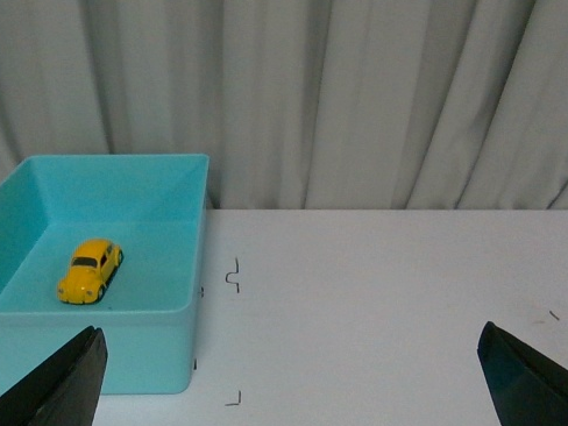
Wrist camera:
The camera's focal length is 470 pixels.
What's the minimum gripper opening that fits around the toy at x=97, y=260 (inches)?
1.8 inches
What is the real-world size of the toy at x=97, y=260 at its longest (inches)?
3.0 inches
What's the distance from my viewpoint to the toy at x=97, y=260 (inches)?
19.3 inches
